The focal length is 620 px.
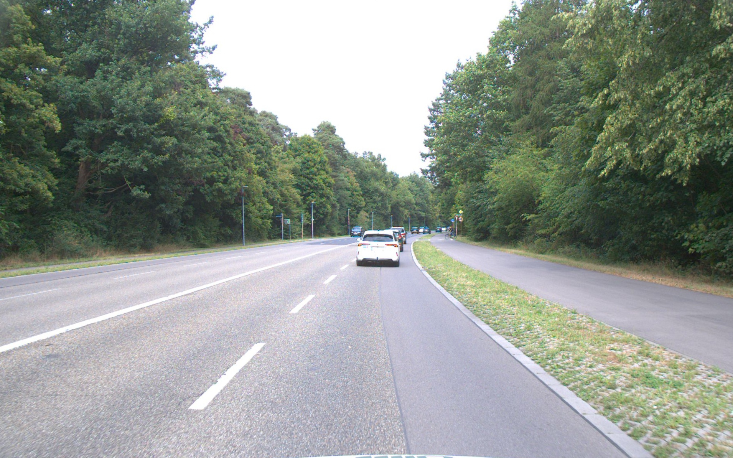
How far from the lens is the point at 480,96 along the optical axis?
174 ft

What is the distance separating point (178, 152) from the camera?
3692 centimetres

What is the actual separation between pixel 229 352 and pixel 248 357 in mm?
439

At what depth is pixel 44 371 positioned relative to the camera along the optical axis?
6.44 meters

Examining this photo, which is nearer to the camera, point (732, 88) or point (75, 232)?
point (732, 88)

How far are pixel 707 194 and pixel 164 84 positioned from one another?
29.1m

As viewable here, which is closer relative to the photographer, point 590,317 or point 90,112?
point 590,317

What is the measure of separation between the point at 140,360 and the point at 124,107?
27828mm

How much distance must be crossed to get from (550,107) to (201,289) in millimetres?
34453

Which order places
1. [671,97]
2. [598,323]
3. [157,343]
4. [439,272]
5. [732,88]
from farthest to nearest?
[439,272] → [671,97] → [732,88] → [598,323] → [157,343]

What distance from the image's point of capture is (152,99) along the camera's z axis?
35.3 metres

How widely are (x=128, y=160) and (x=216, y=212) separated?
27.4m

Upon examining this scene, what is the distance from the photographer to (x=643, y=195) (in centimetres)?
2016

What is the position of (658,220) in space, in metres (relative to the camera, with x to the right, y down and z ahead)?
(9.56, -0.26, 20.21)

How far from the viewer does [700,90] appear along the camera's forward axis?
50.6 ft

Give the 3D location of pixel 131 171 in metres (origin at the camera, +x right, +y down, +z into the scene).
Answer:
(-15.15, -3.54, 40.04)

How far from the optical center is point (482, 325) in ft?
32.8

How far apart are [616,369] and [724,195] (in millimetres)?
13164

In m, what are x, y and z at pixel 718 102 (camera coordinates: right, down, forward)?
(8.34, -2.84, 14.58)

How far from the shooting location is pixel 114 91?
107 feet

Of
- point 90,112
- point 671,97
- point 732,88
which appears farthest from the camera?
point 90,112

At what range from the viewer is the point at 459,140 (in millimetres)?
58425

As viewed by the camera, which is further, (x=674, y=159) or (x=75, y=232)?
(x=75, y=232)
